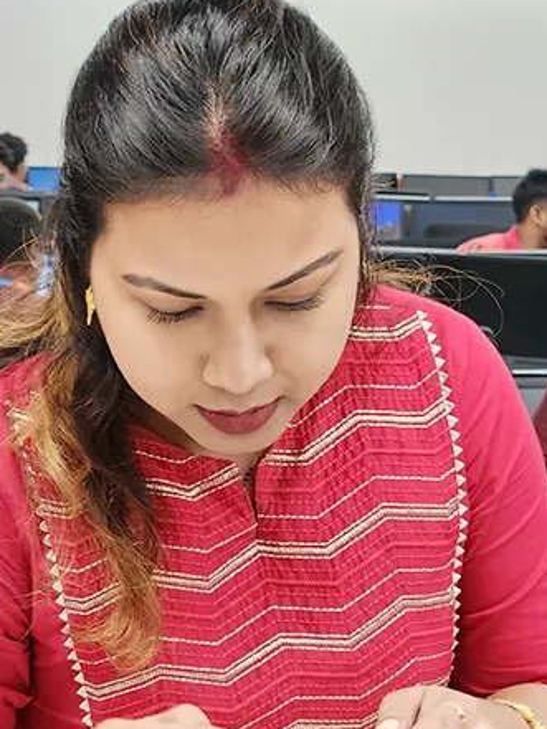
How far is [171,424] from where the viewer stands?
1.04 metres

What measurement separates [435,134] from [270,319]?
9908 millimetres

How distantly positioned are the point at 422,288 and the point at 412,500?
30 centimetres

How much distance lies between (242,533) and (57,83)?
10.1 meters

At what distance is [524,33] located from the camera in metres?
10.4

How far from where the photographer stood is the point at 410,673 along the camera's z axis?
3.40 feet

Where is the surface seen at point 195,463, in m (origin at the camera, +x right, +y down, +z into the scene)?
(-0.06, 0.07, 1.03)

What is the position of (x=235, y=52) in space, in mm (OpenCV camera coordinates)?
(-24, -198, 924)

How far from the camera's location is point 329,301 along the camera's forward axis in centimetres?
91

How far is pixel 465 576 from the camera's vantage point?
1.09m

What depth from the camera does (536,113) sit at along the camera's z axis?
10.5 metres

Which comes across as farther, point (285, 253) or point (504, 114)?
point (504, 114)

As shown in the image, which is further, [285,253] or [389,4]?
[389,4]

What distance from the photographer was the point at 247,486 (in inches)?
40.9

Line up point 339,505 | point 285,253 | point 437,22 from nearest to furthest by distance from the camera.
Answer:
point 285,253
point 339,505
point 437,22

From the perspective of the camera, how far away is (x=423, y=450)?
107cm

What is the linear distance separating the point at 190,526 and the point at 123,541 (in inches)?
2.2

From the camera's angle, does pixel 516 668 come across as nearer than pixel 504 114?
Yes

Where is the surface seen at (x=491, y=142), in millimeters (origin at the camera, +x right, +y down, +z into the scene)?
(1599, -1618, 10554)

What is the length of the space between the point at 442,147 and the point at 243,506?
9.82m

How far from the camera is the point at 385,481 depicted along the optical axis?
1.06 meters

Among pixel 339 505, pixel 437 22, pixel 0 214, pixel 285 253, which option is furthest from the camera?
pixel 437 22

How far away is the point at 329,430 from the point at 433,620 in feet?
0.53
